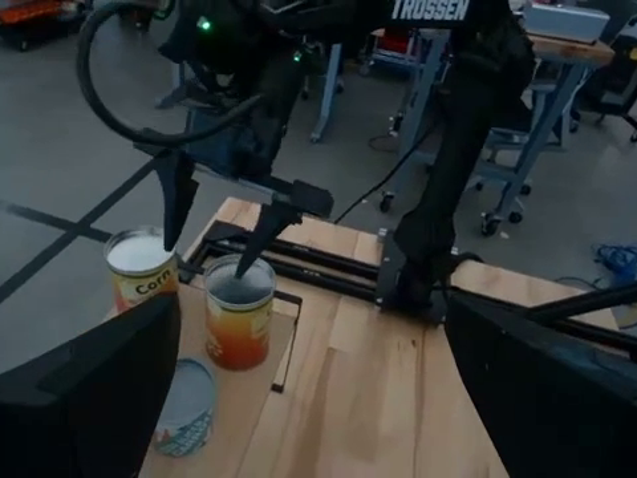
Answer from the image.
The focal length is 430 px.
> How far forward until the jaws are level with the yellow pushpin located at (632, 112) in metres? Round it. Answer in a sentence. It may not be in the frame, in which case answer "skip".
skip
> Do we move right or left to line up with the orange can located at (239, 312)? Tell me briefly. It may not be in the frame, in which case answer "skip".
The orange can located at (239, 312)? left.
